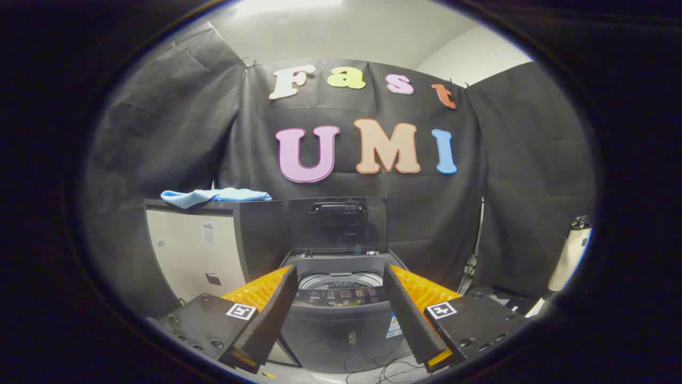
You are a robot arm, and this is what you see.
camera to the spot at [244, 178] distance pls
Around 773 mm.
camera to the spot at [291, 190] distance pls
Around 789 mm.
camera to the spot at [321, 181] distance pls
Around 802 mm.
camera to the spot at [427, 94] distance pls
Around 890 mm.
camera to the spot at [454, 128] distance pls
Around 893 mm.
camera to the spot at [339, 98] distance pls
Around 831 mm.
